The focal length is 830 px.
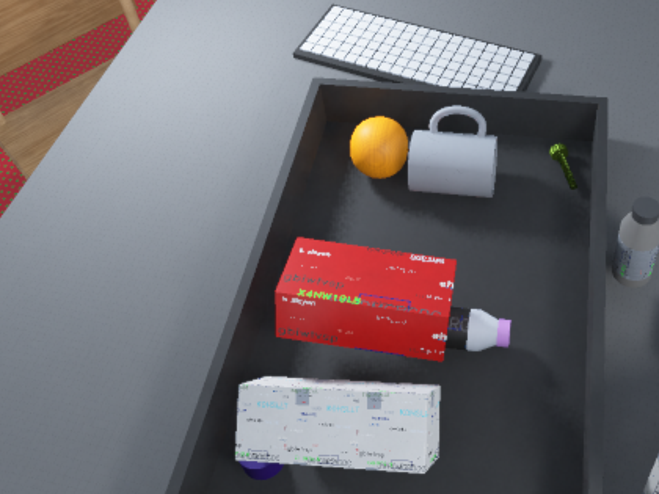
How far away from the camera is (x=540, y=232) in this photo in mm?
1016

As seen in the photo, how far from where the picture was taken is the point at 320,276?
869 mm

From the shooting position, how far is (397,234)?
1.046 m

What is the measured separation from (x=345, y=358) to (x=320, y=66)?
19.85 inches

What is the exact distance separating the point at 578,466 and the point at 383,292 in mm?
265

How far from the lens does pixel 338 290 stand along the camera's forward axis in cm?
85.2

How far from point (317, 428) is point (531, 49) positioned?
71.0cm

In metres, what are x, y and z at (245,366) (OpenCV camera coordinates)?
(-0.092, 0.132, 0.960)

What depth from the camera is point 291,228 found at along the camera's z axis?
3.511 ft

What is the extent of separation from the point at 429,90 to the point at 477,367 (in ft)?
1.260

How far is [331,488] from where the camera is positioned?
0.870 m

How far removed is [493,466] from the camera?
2.807ft

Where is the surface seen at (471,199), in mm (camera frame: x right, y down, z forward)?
(184, -60, 1062)

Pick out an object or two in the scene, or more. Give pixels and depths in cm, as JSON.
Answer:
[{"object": "mug", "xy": [452, 159], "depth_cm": 101.2}, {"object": "keyboard", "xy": [413, 54], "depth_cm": 122.6}]

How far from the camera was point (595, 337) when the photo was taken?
0.842 m
